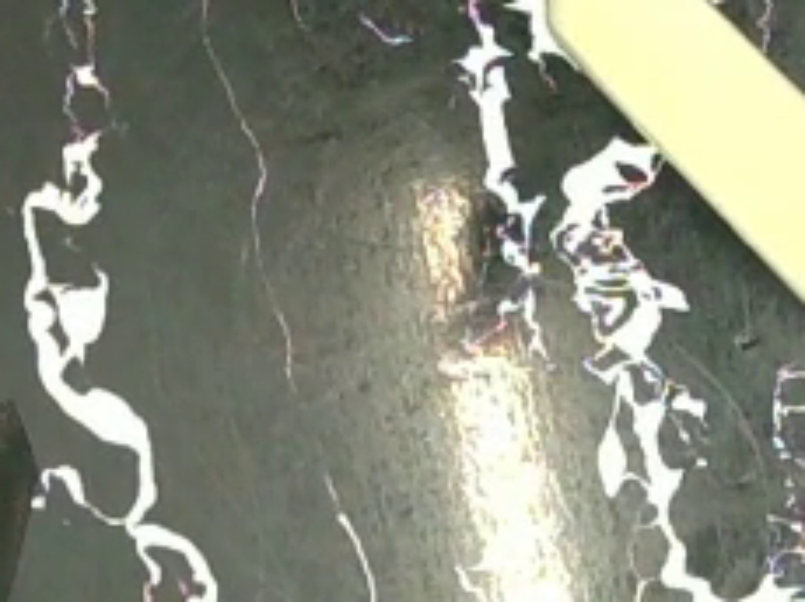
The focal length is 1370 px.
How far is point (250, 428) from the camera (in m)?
0.344
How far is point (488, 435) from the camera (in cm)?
33.4
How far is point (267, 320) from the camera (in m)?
0.340
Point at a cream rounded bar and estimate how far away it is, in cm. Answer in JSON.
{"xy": [652, 43], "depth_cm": 27.7}
